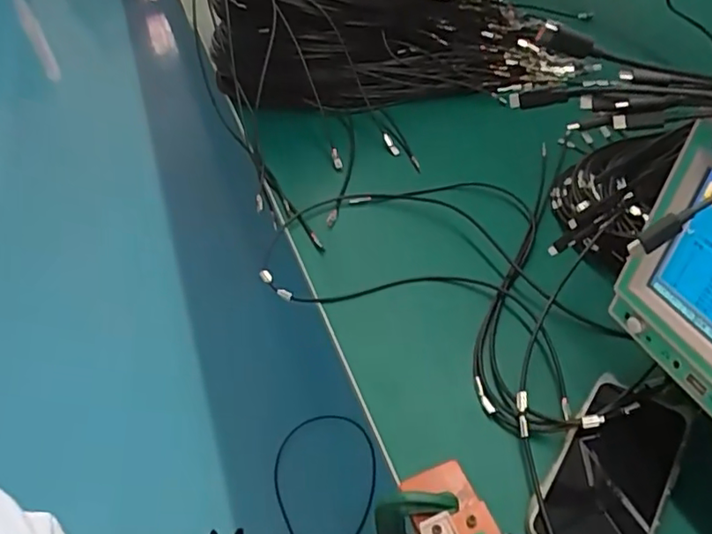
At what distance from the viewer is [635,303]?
414 mm

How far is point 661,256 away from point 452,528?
0.23 metres

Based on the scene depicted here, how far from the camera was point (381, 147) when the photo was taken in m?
0.77

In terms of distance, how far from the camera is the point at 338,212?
692mm

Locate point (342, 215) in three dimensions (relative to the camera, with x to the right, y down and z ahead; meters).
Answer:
(-0.015, -0.060, 0.698)

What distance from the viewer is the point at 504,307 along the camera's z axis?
0.57 metres

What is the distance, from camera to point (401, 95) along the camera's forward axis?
2.812 ft

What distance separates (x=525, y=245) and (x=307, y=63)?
38.9cm

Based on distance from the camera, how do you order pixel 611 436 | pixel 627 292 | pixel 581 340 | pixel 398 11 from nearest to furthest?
pixel 627 292 < pixel 581 340 < pixel 611 436 < pixel 398 11

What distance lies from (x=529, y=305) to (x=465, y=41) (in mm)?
477

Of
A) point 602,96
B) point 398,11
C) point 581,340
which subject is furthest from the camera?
point 398,11

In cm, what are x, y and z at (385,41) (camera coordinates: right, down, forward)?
(4.0, -30.8, 81.4)

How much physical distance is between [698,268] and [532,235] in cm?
26.2

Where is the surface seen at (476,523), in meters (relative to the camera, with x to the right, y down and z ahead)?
(0.081, 0.172, 0.410)

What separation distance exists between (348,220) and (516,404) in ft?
0.99

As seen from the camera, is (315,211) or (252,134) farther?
(252,134)

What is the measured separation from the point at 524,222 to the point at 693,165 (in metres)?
0.29

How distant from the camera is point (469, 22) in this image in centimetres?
86.8

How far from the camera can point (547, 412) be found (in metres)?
0.47

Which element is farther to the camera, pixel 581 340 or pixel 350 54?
pixel 350 54

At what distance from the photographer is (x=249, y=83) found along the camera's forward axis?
0.85m

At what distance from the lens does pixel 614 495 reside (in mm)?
645
